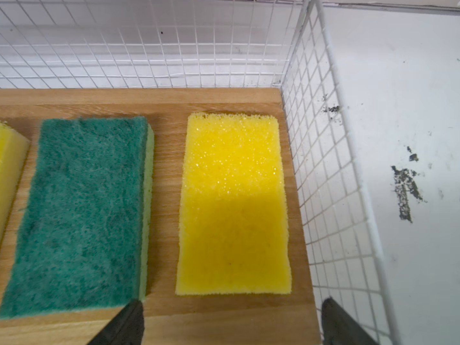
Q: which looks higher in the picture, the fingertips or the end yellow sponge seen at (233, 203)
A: the end yellow sponge seen at (233, 203)
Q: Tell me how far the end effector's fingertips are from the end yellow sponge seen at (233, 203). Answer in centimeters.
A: 6.2 cm
